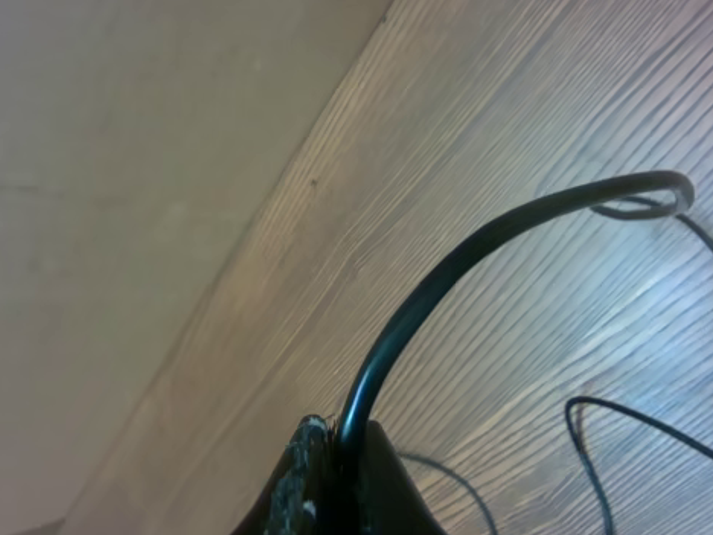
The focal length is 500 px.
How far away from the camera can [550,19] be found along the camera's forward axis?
1.383 feet

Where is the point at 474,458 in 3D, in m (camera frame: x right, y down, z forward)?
(0.109, 0.176, 0.458)

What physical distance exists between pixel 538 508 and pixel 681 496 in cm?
11.0

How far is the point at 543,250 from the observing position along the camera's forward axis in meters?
0.423

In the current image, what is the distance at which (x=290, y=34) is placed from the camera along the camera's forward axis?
0.483 meters

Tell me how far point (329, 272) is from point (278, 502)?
0.509 meters

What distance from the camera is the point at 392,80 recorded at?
0.523 m

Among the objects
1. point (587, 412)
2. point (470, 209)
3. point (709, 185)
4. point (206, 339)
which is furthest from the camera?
point (206, 339)

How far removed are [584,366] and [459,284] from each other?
129 millimetres

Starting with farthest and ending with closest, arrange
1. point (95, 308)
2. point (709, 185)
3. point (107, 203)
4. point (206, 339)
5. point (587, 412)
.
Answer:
point (206, 339)
point (95, 308)
point (107, 203)
point (587, 412)
point (709, 185)

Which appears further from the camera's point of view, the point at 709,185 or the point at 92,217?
the point at 92,217

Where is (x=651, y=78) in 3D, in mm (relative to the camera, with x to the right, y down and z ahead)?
(226, -145, 375)

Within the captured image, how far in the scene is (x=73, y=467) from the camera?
2.887 ft

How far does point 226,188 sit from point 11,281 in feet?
0.810

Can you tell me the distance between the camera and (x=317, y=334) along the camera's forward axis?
1.909 feet

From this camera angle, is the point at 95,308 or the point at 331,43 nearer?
the point at 331,43

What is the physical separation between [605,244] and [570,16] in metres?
0.195

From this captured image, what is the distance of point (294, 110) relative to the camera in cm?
55.6

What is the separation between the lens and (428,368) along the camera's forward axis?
0.490 meters

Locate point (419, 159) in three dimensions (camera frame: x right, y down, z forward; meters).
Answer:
(0.064, -0.110, 0.500)

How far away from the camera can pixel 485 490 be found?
0.452m

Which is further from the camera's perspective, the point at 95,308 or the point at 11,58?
the point at 95,308

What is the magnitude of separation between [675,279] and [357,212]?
0.307 meters
